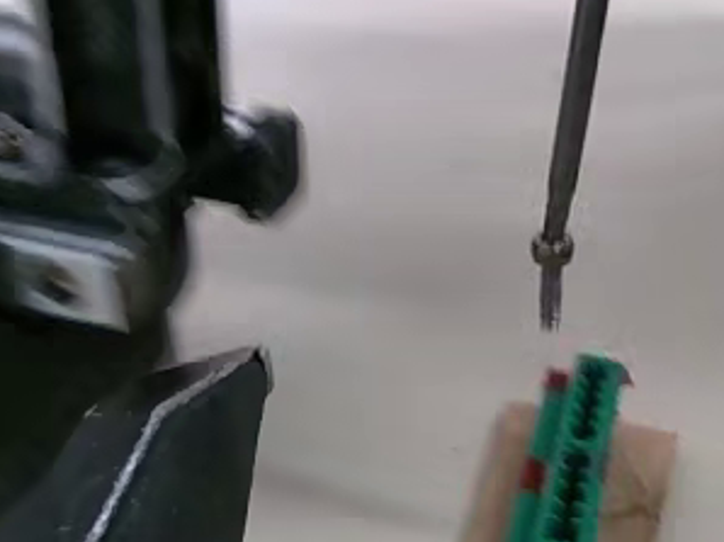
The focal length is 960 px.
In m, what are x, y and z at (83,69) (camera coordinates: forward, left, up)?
(0.100, 0.027, 0.020)

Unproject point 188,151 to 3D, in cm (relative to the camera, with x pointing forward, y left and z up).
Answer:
(11.1, 1.9, 1.3)

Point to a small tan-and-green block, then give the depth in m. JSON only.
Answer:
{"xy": [567, 531], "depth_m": 0.127}

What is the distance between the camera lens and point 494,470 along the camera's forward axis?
151 millimetres

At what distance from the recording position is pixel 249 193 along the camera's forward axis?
121mm

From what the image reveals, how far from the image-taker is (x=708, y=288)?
19.7 centimetres

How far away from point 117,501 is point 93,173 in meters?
0.044

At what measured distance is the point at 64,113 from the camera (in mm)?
102

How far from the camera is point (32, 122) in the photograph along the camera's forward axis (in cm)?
12.4

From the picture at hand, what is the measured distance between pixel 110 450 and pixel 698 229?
0.175 meters

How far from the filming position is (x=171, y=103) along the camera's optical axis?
0.104 meters

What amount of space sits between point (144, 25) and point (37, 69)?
0.038 ft

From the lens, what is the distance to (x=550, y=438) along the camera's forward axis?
14.3 centimetres

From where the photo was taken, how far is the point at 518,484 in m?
0.148
